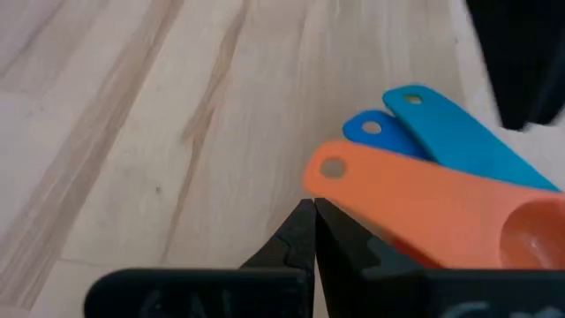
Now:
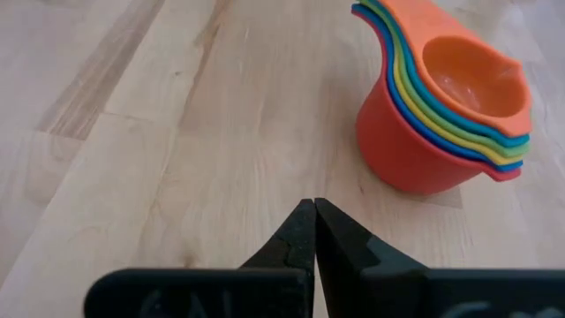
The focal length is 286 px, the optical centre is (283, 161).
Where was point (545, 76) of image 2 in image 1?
out of view
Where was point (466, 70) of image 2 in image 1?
[535, 226]
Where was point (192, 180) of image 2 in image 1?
out of view
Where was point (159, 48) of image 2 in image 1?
[136, 150]
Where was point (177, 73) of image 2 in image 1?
[157, 189]
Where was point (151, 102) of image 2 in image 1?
[123, 238]
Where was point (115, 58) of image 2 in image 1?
[79, 171]
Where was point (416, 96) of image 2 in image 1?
hidden
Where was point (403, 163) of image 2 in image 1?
out of view
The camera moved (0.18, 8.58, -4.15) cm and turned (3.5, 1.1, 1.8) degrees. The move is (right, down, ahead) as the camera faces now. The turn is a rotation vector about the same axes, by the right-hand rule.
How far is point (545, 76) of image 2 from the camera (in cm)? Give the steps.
Same point in image 1: out of view, so can't triangulate
Estimated depth ≈ 28.0 cm
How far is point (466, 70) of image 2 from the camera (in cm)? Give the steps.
Same point in image 1: (535, 226)
Lens distortion: small
With the camera's turn undone = (535, 226) rotated by (-3.5, -1.1, -1.8) degrees = (531, 235)
Disparity in y = 235 - 70 = 165 px
Pixels from centre = 235 - 161 = 74 px
Depth = (focal length · move down - pixels from centre · move ahead) / disparity = (286 · 8.58 - 74 · (-4.15)) / 165 = (2453.88 - (-307.1)) / 165 = 2760.98 / 165 = 16.7 cm
